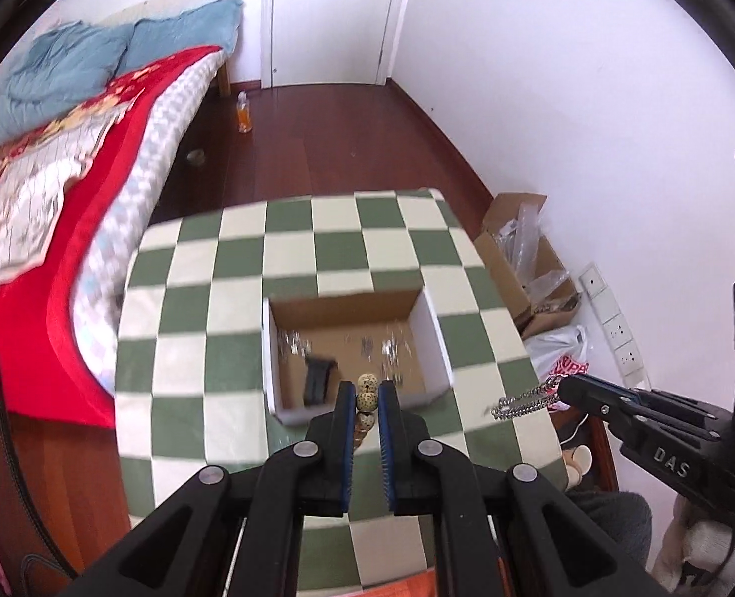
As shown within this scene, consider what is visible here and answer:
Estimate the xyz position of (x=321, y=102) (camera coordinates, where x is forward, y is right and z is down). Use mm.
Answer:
(1655, -286, -1251)

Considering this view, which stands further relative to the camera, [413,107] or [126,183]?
[413,107]

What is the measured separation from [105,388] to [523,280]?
1147 mm

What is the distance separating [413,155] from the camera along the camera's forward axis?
141.7 centimetres

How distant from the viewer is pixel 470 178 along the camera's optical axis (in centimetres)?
131.6

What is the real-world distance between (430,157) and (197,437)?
5.048 ft

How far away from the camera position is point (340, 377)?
0.348 metres

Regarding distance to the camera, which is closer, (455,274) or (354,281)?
(354,281)

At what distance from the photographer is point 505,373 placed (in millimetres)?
380

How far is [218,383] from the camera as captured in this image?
320 mm

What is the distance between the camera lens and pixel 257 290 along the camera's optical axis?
39.2 cm

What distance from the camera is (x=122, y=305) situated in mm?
371

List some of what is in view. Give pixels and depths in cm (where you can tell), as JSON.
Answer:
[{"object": "red cover", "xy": [88, 206]}, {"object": "open cardboard box", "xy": [432, 320], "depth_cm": 32.5}, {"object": "wooden bead bracelet", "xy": [366, 400]}]

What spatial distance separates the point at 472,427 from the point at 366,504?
0.156 m

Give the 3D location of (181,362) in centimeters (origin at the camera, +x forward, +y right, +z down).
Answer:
(32.4, -23.1, 7.8)

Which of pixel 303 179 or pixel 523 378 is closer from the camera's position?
pixel 523 378

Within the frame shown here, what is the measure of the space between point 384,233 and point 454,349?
0.211 metres

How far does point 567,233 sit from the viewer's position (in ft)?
2.751
